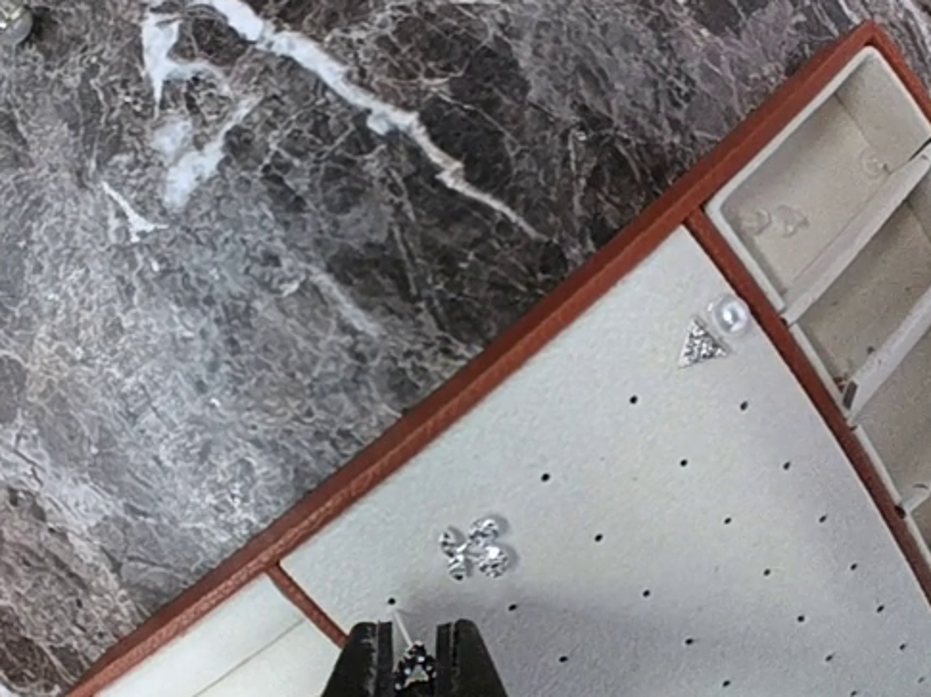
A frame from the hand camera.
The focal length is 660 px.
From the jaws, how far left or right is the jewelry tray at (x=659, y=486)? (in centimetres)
4.1 centimetres right

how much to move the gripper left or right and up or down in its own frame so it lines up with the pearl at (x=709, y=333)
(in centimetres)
4.7 centimetres right, 4.2 centimetres up

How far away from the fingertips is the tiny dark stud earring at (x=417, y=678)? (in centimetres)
approx. 0.8 centimetres

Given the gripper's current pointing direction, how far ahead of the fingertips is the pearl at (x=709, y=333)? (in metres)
approx. 0.025 metres

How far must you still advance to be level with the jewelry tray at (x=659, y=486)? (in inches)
approx. 0.7 inches

